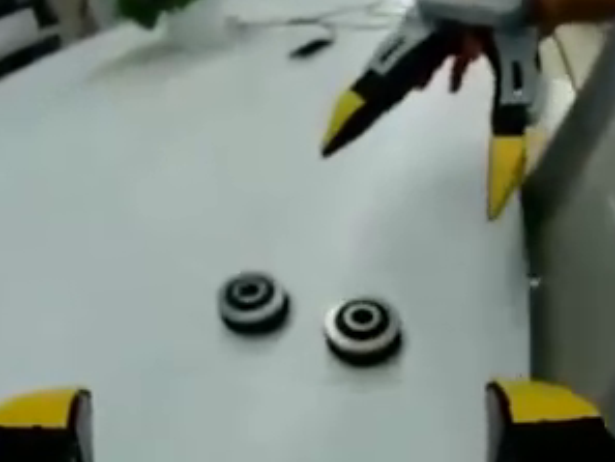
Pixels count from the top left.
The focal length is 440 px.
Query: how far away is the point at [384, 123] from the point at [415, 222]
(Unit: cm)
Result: 18.5 centimetres
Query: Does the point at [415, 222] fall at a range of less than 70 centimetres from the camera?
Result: yes
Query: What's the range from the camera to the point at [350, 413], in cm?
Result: 21.8 centimetres
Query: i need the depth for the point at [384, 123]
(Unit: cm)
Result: 48.5 centimetres
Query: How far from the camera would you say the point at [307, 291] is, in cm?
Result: 29.2 centimetres
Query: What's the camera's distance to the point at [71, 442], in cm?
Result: 7.9 centimetres
